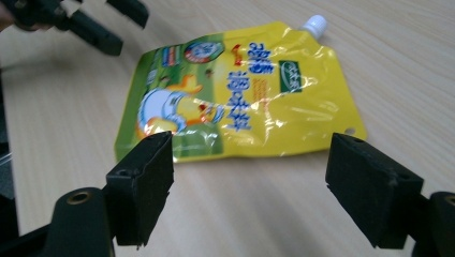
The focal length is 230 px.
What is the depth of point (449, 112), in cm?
18.2
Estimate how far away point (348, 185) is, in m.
0.09
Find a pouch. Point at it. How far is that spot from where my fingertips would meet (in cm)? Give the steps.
Where the fingertips would meet: pixel (245, 142), depth ≈ 11.2 cm
Pouch: pixel (241, 91), depth ≈ 20.4 cm
Ahead = object depth - fingertip depth = 20.4 - 11.2 = 9.2 cm
Right of the fingertips ≈ 0.4 cm
Down from the fingertips ≈ -3.9 cm
Total distance = sqrt(ahead^2 + right^2 + down^2) = sqrt(9.2^2 + 0.4^2 + (-3.9)^2) = 10.0 cm
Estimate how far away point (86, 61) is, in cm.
29.7
